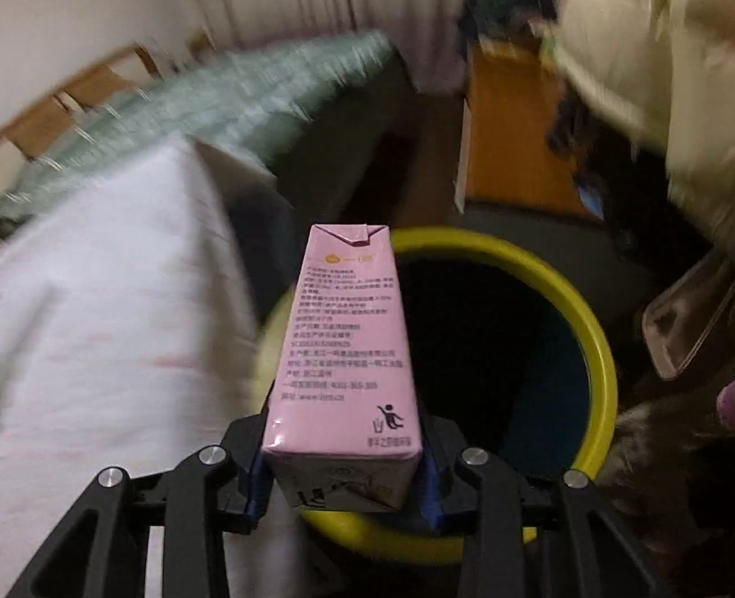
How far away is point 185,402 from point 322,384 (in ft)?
0.349

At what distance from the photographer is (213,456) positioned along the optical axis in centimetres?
7.0

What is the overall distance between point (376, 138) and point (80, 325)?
1451mm

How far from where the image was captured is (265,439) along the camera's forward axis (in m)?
0.080

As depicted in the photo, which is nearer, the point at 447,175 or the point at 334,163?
the point at 334,163

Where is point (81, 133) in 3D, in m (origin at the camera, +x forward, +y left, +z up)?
(1.359, 1.703, 1.029)

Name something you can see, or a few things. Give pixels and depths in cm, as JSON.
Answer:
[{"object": "pink carton", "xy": [346, 347], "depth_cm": 10.4}, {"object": "yellow-rimmed bin", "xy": [593, 342], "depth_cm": 19.9}]

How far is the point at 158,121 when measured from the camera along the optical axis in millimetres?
1115

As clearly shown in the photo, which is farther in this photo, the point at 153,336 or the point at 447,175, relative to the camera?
the point at 447,175

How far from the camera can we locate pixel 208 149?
34.3 centimetres

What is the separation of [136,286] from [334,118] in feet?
3.294

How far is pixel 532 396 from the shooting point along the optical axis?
269 millimetres

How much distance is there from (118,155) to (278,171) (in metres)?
0.765

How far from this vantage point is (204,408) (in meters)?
0.161

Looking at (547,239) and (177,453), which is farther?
(547,239)

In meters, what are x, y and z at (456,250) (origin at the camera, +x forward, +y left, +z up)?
(0.269, -0.071, 0.039)

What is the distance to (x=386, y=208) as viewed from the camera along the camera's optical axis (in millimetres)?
1498

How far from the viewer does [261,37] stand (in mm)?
2293
